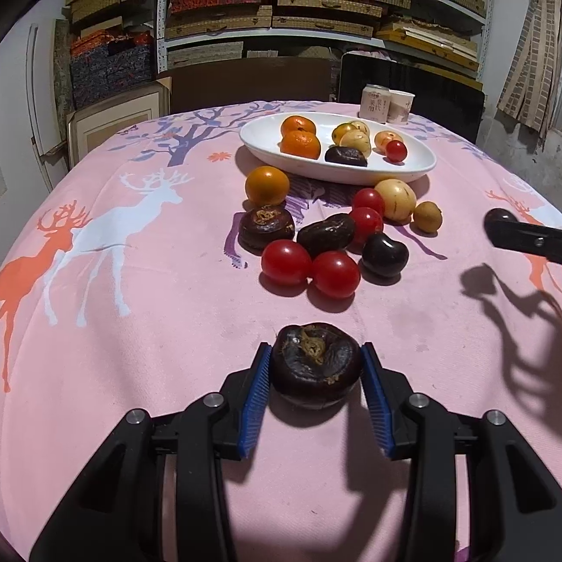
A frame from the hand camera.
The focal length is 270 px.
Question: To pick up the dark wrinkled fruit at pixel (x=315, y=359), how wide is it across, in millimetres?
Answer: Approximately 38 mm.

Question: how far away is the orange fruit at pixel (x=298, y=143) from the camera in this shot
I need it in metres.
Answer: Roughly 0.252 m from the viewpoint.

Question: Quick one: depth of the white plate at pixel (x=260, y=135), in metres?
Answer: About 0.323 m from the camera.

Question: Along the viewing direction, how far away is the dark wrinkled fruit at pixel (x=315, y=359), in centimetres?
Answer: It's 10.8 cm away.

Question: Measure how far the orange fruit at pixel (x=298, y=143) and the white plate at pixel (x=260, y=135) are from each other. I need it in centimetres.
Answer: It comes to 10.9 cm.

